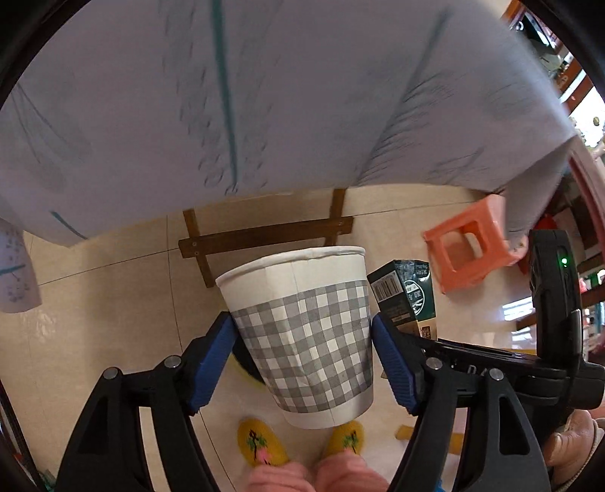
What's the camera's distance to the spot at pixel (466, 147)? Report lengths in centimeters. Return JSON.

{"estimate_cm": 13.2}

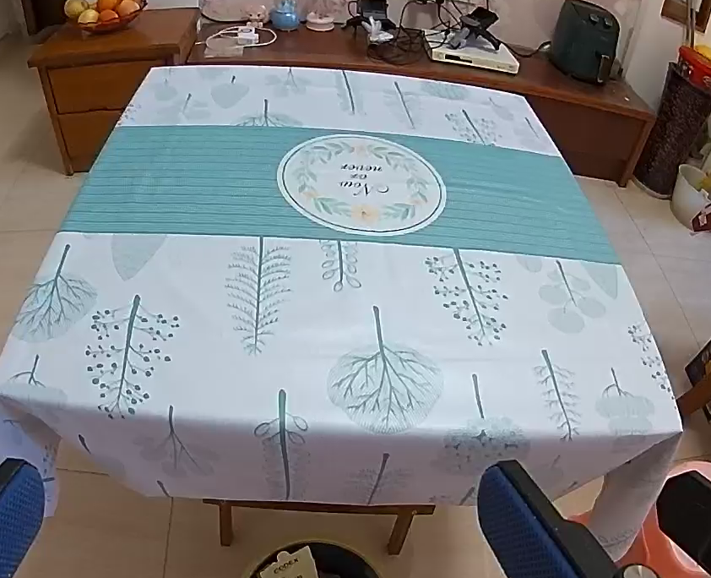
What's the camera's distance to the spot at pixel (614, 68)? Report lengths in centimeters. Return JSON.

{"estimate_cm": 194.7}

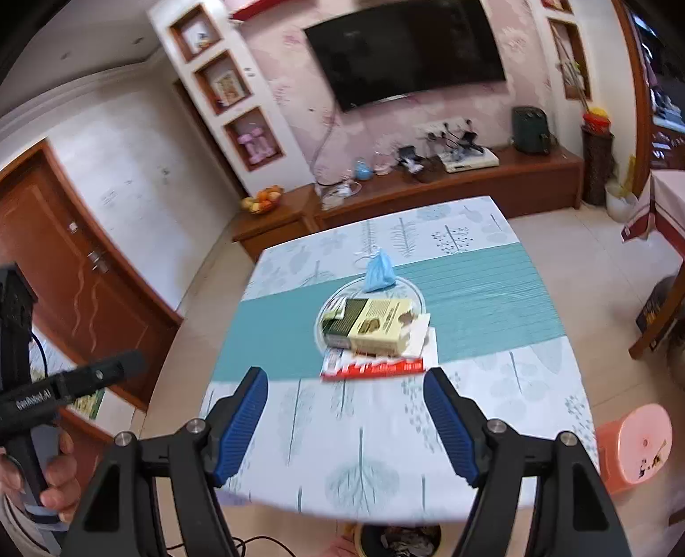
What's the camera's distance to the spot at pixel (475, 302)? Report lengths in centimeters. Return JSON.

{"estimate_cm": 41.3}

